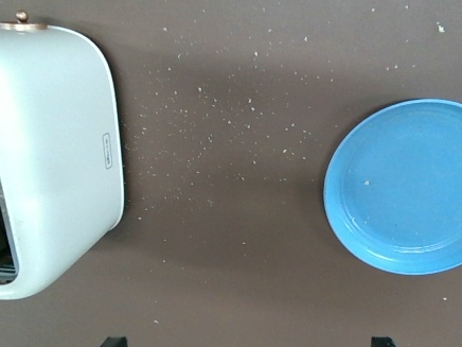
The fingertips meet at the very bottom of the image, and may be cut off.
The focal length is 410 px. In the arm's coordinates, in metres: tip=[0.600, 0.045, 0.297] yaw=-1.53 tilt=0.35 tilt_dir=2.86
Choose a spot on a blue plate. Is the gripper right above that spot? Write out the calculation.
Blue plate: pixel (423, 187)
Going straight down, the gripper lands at: (298, 132)
Offset right in the picture ≈ 0.136 m
Offset up in the picture ≈ -0.058 m
Picture right, in the arm's axes = (cos(yaw), sin(yaw)) = (cos(-1.53), sin(-1.53)) = (0.041, -0.999)
Picture up, in the arm's axes = (-sin(yaw), cos(yaw)) = (0.999, 0.041)
Move = offset right · picture right + offset up · picture up = 0.136 · (0.041, -0.999) + (-0.058) · (0.999, 0.041) = (-0.052, -0.138) m
Target = tip + move = (0.600, 0.045) + (-0.052, -0.138) = (0.548, -0.093) m
Length of the move = √((-0.052)² + (-0.138)²) = 0.147 m
Lined up (within 0.02 m)? 0.147 ≥ 0.02, so no
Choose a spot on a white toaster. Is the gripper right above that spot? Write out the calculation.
White toaster: pixel (39, 133)
Going straight down, the gripper lands at: (298, 132)
Offset right in the picture ≈ -0.192 m
Offset up in the picture ≈ 0.039 m
Picture right, in the arm's axes = (cos(yaw), sin(yaw)) = (cos(-1.53), sin(-1.53)) = (0.041, -0.999)
Picture up, in the arm's axes = (-sin(yaw), cos(yaw)) = (0.999, 0.041)
Move = offset right · picture right + offset up · picture up = -0.192 · (0.041, -0.999) + 0.039 · (0.999, 0.041) = (0.031, 0.193) m
Target = tip + move = (0.600, 0.045) + (0.031, 0.193) = (0.631, 0.238) m
Length of the move = √(0.031² + 0.193²) = 0.195 m
Lined up (within 0.02 m)? 0.195 ≥ 0.02, so no
